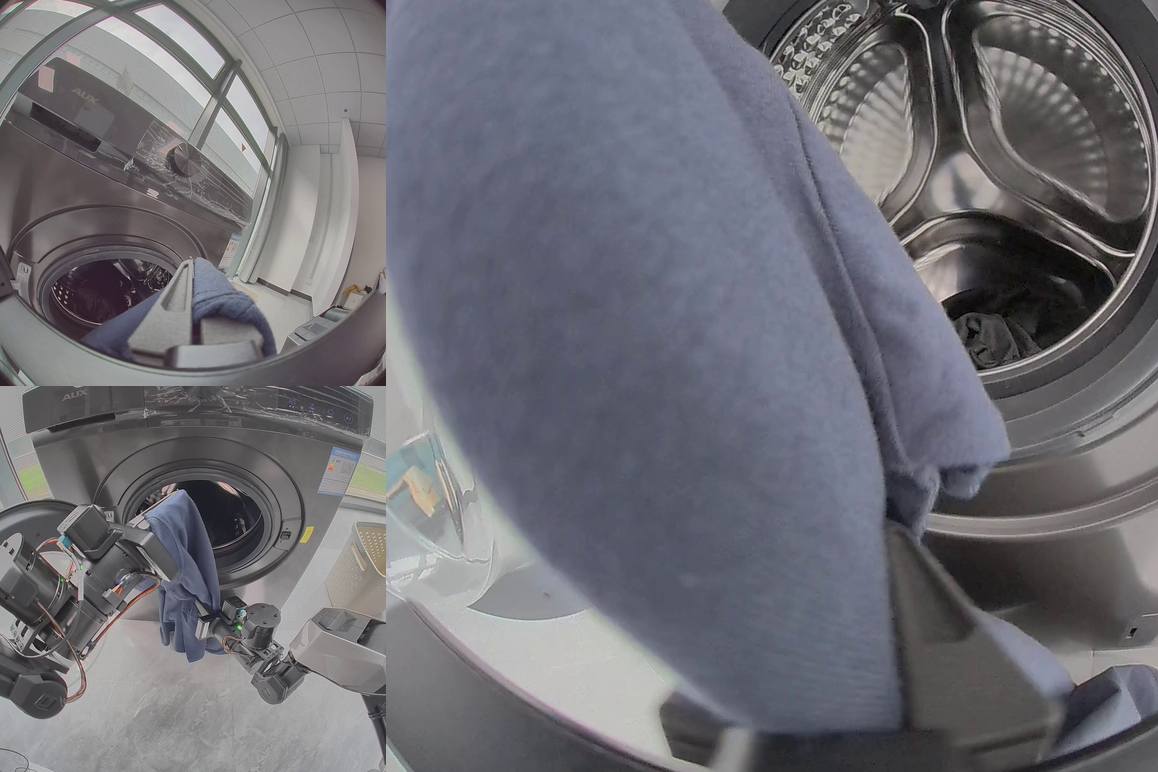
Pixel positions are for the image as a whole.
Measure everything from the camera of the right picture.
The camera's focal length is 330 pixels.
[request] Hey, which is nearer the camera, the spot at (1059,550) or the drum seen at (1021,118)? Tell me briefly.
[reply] Going with the spot at (1059,550).
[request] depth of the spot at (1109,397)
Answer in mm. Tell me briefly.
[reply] Close to 102mm.
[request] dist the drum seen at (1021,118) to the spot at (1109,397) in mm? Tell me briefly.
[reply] 353mm or so.
